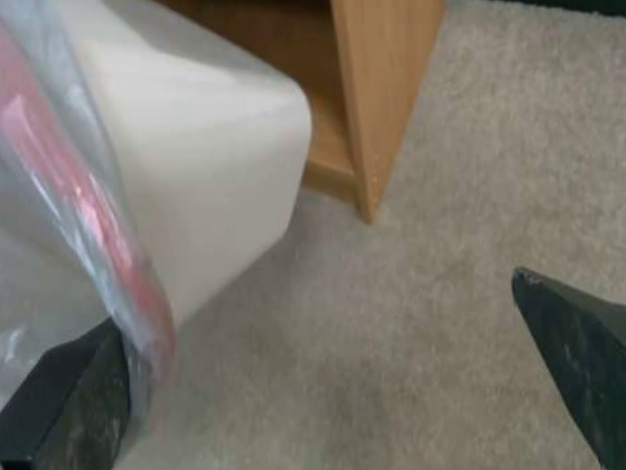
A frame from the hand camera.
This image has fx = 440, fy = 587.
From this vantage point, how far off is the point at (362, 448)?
47.1 centimeters
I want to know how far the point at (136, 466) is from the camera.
50.1 centimeters
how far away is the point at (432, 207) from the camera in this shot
57.9 centimeters
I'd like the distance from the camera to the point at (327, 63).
62.5 centimeters
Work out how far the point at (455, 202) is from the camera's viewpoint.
57.6 centimeters
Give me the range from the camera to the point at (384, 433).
47.3 centimeters
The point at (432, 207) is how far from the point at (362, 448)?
24.9 centimeters
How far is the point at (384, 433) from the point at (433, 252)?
18.0 centimeters
